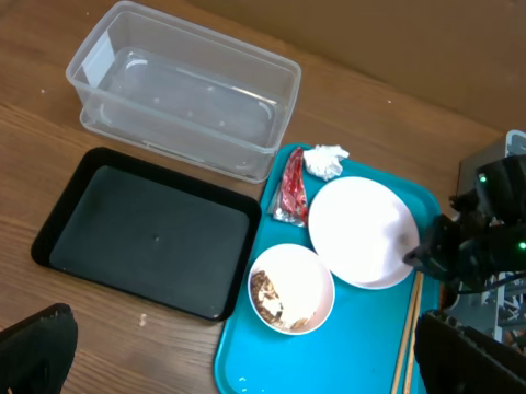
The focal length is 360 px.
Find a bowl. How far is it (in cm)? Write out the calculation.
Location: (288, 263)
Opposite edges: (291, 244), (291, 334)
Size in pixels = 334 - 244 = 90 px
True size ≈ 12.0 cm
Depth = focal length * true size / size in pixels = 360 * 12.0 / 90 = 48.0 cm
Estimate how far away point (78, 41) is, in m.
0.639
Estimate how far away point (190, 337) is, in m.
0.471
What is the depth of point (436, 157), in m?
0.683
